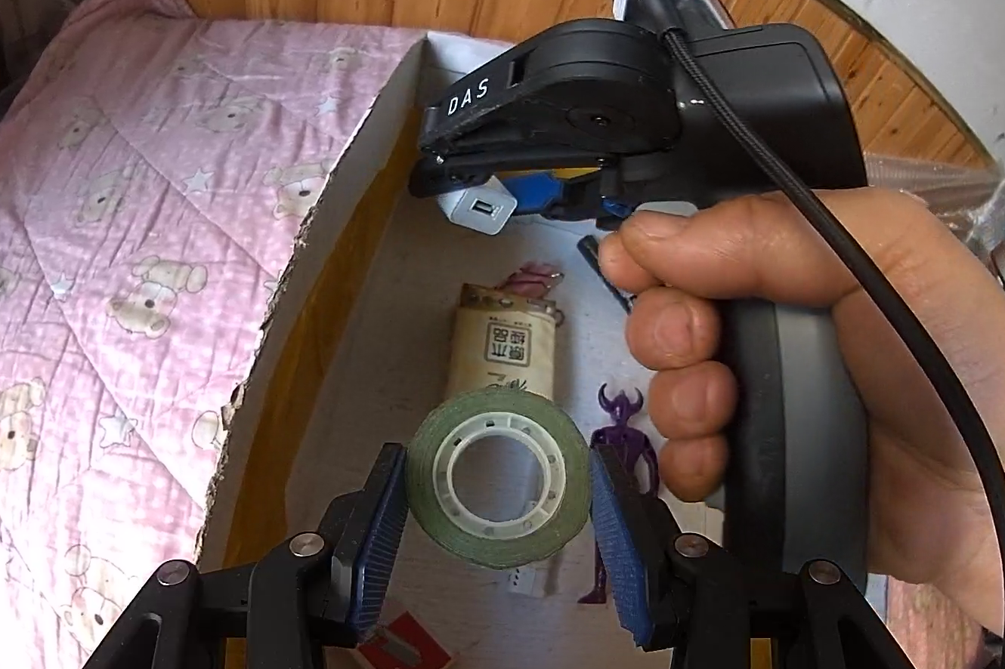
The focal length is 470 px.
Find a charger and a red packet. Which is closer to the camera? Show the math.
Charger: at (479, 211), depth: about 20.2 cm
Red packet: at (403, 662), depth: about 15.9 cm
Compare the depths: 15.9 < 20.2
Closer: red packet
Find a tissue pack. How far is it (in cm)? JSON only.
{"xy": [505, 349], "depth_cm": 23.3}
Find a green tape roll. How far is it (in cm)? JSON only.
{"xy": [502, 553], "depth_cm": 10.7}
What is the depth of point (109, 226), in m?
0.238
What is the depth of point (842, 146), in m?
0.068
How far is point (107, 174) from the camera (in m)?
0.257
